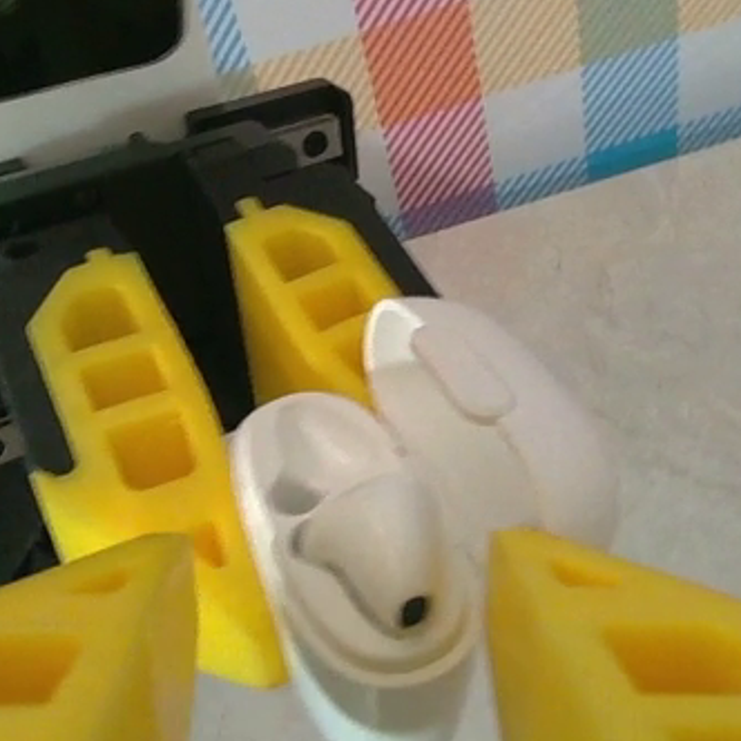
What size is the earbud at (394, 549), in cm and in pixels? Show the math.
Real size ≈ 1.7 cm
Opposite edges: (334, 496), (441, 591)
Apparent size = √((441 - 334)² + (591 - 496)²) = 143 px
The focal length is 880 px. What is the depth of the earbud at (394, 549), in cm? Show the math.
Distance from the camera = focal length × real size / apparent size = 880 × 1.7 / 143 = 10.5 cm
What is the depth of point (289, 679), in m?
0.11
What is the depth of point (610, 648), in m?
0.07
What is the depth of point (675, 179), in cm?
70.3
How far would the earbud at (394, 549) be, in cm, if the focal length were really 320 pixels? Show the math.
Distance from the camera = focal length × real size / apparent size = 320 × 1.7 / 143 = 3.8 cm
